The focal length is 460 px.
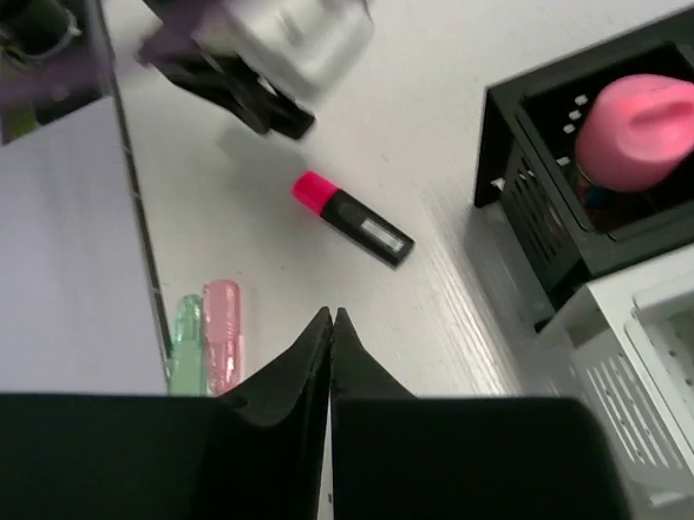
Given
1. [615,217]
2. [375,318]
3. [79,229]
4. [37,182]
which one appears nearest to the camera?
[615,217]

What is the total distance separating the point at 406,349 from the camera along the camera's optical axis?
1.051 ft

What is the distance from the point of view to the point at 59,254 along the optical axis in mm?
407

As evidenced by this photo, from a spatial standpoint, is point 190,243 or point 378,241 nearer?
point 378,241

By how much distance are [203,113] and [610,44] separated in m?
0.334

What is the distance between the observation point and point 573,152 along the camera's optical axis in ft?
0.894

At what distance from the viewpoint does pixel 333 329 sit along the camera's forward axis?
0.126 metres

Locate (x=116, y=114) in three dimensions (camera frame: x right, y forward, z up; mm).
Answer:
(-224, 449, 141)

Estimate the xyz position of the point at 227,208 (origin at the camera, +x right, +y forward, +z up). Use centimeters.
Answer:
(-10.0, 38.8, 4.3)

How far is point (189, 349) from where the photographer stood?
1.125ft

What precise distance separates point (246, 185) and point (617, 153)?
0.284 meters

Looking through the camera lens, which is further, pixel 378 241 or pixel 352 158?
pixel 352 158

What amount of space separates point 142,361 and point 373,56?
1.056 ft

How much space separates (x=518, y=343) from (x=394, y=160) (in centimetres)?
16.9

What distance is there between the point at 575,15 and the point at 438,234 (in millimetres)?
226

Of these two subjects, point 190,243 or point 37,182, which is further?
point 37,182

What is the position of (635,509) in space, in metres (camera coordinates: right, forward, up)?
(0.167, 0.261, -0.145)

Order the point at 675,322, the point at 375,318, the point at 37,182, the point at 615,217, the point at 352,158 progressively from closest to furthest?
the point at 615,217 < the point at 675,322 < the point at 375,318 < the point at 352,158 < the point at 37,182

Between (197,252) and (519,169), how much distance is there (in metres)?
0.256

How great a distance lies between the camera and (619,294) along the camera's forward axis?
183 millimetres

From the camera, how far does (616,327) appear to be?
0.587 feet

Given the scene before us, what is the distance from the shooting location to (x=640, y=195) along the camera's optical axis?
22.9 cm

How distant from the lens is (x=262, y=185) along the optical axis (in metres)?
0.389
